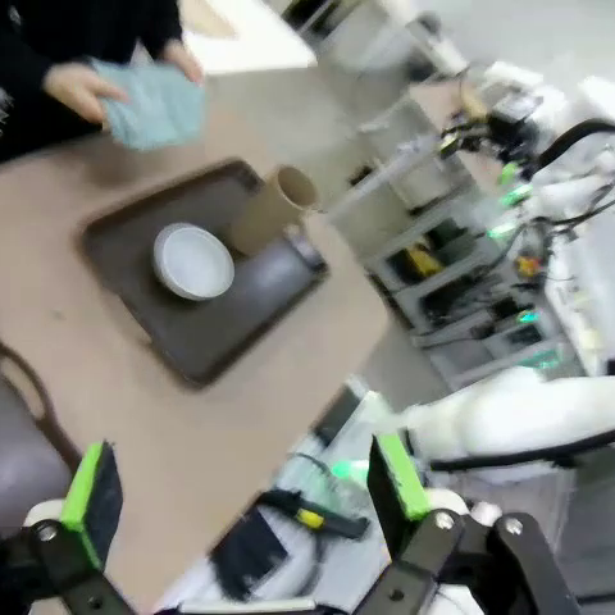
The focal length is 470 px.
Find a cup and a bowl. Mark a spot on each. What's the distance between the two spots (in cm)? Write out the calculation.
Cup: pixel (274, 210), depth ≈ 67.9 cm
Bowl: pixel (194, 265), depth ≈ 67.7 cm
Difference in the image plane ≈ 14.5 cm
Depth difference = 67.9 − 67.7 = 0.2 cm
Total distance = √(difference in the image plane² + depth difference²) = √(14.5² + 0.2²) = 14.5 cm
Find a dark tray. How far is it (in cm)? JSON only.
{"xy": [14, 468], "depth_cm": 45.6}
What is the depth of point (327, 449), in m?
0.915
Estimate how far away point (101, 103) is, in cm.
54.8
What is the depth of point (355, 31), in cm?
336.0
